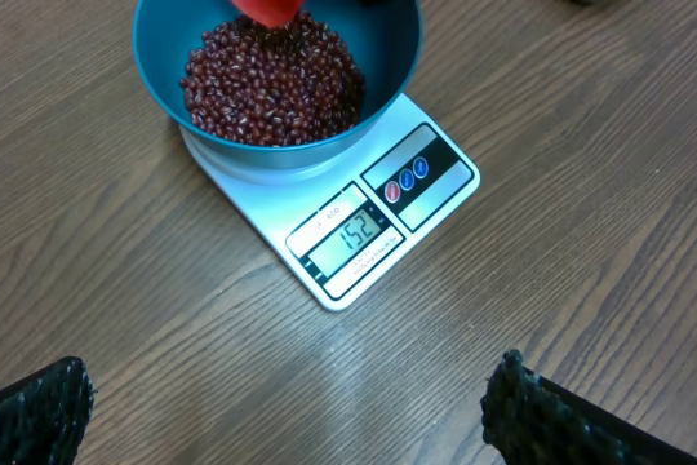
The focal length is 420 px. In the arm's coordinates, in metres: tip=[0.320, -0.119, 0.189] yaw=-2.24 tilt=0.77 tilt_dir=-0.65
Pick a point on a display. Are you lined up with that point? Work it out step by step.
Display: at (341, 246)
Spot straight below the gripper: (300, 375)
Error right in the image ≈ 0.028 m
Error up in the image ≈ 0.085 m
Image right, in the arm's axes = (cos(yaw), sin(yaw)) = (cos(-2.24), sin(-2.24)) = (-0.620, -0.784)
Image up, in the arm's axes = (-sin(yaw), cos(yaw)) = (0.784, -0.620)
Move = error right · image right + error up · image up = 0.028 · (-0.620, -0.784) + 0.085 · (0.784, -0.620) = (0.049, -0.075) m
Goal = tip + move = (0.320, -0.119) + (0.049, -0.075) = (0.369, -0.194) m
Length of the move = √(0.049² + (-0.075)²) = 0.090 m
Lined up (within 0.02 m)? 0.090 ≥ 0.02, so no
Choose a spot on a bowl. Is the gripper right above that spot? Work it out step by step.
Bowl: at (378, 26)
Spot straight below the gripper: (300, 375)
Error right in the image ≈ 0.053 m
Error up in the image ≈ 0.226 m
Image right, in the arm's axes = (cos(yaw), sin(yaw)) = (cos(-2.24), sin(-2.24)) = (-0.620, -0.784)
Image up, in the arm's axes = (-sin(yaw), cos(yaw)) = (0.784, -0.620)
Move = error right · image right + error up · image up = 0.053 · (-0.620, -0.784) + 0.226 · (0.784, -0.620) = (0.144, -0.182) m
Goal = tip + move = (0.320, -0.119) + (0.144, -0.182) = (0.464, -0.301) m
Length of the move = √(0.144² + (-0.182)²) = 0.232 m
Lined up (within 0.02 m)? 0.232 ≥ 0.02, so no
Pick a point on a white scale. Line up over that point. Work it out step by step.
White scale: at (343, 212)
Spot straight below the gripper: (300, 375)
Error right in the image ≈ 0.030 m
Error up in the image ≈ 0.109 m
Image right, in the arm's axes = (cos(yaw), sin(yaw)) = (cos(-2.24), sin(-2.24)) = (-0.620, -0.784)
Image up, in the arm's axes = (-sin(yaw), cos(yaw)) = (0.784, -0.620)
Move = error right · image right + error up · image up = 0.030 · (-0.620, -0.784) + 0.109 · (0.784, -0.620) = (0.067, -0.091) m
Goal = tip + move = (0.320, -0.119) + (0.067, -0.091) = (0.387, -0.210) m
Length of the move = √(0.067² + (-0.091)²) = 0.113 m
Lined up before moving (within 0.02 m)? 0.113 ≥ 0.02, so no
